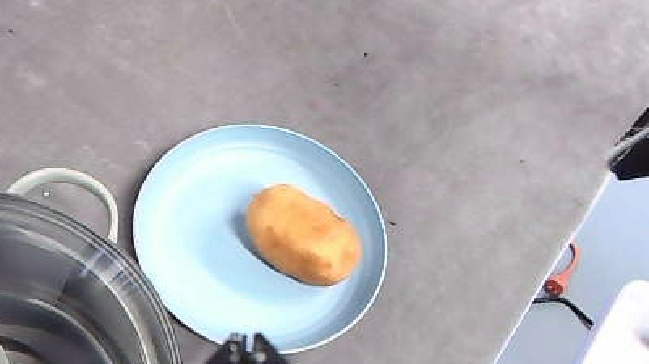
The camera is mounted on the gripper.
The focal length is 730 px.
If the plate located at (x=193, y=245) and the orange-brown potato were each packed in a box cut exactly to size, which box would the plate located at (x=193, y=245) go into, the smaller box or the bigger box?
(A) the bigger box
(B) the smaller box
A
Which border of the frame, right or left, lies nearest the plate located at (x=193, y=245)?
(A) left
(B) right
A
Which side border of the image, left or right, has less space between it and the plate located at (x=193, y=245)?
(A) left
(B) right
A
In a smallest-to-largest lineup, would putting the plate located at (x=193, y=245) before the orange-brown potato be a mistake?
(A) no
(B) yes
B
